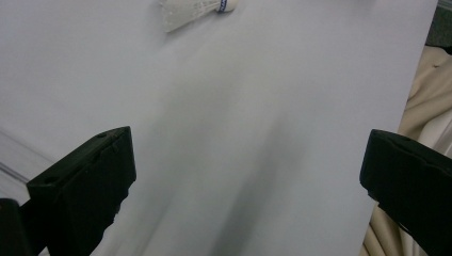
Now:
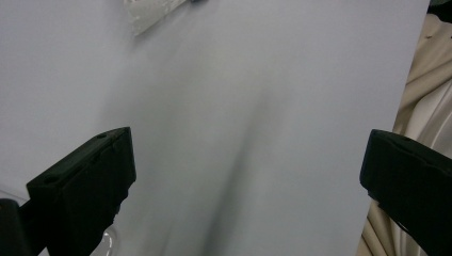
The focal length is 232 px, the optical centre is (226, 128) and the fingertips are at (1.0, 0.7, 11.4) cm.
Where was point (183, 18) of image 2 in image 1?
[208, 25]
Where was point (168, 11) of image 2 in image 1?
[196, 16]
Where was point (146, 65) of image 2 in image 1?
[171, 58]
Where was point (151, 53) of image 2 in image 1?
[177, 50]
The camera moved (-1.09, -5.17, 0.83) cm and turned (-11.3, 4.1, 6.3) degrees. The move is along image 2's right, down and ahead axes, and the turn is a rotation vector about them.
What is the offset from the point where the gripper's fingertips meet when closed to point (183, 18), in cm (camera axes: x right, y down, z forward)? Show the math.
Match in image 1: (208, 25)
Lens distortion: small
Without the rotation = (208, 25) rotated by (11.3, -4.1, -6.3) degrees = (173, -33)
Parallax in y = -33 - 18 = -51 px
Pixels from centre = -33 - 128 = -161 px
Depth = (focal length * move down - pixels from centre * move ahead) / parallax = (232 * (-5.17) - (-161) * 0.83) / (-51) = (-1199.44 - (-133.63)) / (-51) = -1065.81 / (-51) = 20.9 cm
Right of the camera = (x - centre x) * depth / focal length = (183 - 226) * 20.9 / 232 = -3.9 cm
Down from the camera = (y - centre y) * depth / focal length = (18 - 128) * 20.9 / 232 = -9.9 cm
From the fingertips = (right, down, depth) - fingertips = (-3.9, -9.9, 20.9) - (1.0, 0.7, 11.4) = (-4.9, -10.6, 9.5) cm
Between the fingers? no
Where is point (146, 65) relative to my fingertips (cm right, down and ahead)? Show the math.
Match in image 1: (171, 58)
Lens distortion: small
Without the rotation = (171, 58) rotated by (11.3, -4.1, -6.3) degrees = (137, 10)
Parallax in y = 10 - 65 = -55 px
Pixels from centre = 10 - 128 = -118 px
Depth = (focal length * move down - pixels from centre * move ahead) / parallax = (232 * (-5.17) - (-118) * 0.83) / (-55) = (-1199.44 - (-97.94)) / (-55) = -1101.5 / (-55) = 20.0 cm
Right of the camera = (x - centre x) * depth / focal length = (146 - 226) * 20.0 / 232 = -6.9 cm
Down from the camera = (y - centre y) * depth / focal length = (65 - 128) * 20.0 / 232 = -5.4 cm
From the fingertips = (right, down, depth) - fingertips = (-6.9, -5.4, 20.0) - (1.0, 0.7, 11.4) = (-7.9, -6.1, 8.6) cm
Between the fingers? no
